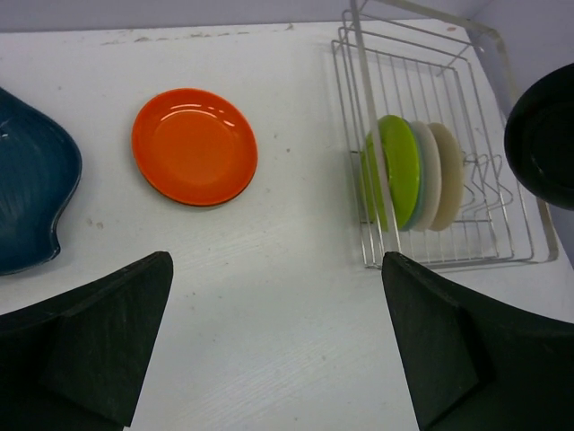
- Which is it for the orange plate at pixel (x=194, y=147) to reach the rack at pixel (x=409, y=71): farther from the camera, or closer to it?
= farther
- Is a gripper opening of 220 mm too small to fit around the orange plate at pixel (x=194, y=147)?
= No.
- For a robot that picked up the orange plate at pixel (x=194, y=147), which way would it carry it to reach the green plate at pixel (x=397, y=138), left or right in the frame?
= right
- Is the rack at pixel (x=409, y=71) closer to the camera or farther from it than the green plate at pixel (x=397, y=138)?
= farther
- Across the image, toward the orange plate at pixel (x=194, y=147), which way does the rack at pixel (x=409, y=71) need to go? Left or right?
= left
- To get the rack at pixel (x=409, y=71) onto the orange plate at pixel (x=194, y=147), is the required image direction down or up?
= down
